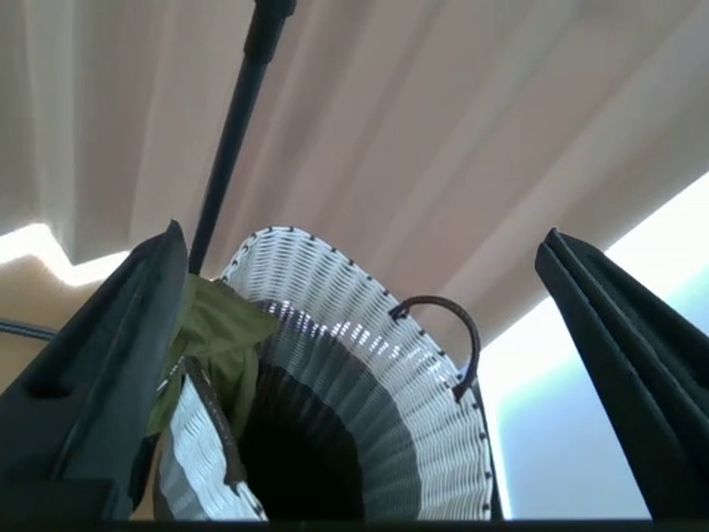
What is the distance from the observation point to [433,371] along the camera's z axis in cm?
62.8

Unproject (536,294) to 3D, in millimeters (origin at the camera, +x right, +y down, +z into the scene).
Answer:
(375, 59, 1004)

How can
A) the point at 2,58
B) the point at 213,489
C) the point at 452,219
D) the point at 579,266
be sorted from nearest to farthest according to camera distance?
the point at 579,266 < the point at 213,489 < the point at 2,58 < the point at 452,219

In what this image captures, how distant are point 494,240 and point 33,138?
2.699ft

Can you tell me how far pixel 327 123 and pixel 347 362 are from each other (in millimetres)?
392

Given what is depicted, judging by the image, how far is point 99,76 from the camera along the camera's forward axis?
2.282 ft

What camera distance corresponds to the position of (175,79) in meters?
0.708

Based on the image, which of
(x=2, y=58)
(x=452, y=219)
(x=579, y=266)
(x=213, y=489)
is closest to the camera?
(x=579, y=266)

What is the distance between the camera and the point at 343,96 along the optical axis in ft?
2.486

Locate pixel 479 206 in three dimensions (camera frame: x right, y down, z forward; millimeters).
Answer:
(222, -107, 867)

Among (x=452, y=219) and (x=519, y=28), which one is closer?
(x=519, y=28)

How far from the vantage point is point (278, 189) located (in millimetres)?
902

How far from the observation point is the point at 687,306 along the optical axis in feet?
2.581

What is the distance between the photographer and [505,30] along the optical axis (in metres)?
0.678

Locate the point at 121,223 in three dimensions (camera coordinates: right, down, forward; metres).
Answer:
(-0.464, -0.084, 0.935)

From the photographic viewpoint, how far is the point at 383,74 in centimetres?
72.9

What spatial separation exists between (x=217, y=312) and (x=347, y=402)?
1.197 feet

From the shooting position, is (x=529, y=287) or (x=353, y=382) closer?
(x=353, y=382)

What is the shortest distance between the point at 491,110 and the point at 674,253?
15.30 inches

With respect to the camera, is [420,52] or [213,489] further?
[420,52]

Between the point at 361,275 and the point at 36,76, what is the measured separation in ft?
1.872

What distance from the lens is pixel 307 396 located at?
83.3cm

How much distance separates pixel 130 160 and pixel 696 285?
0.956 meters
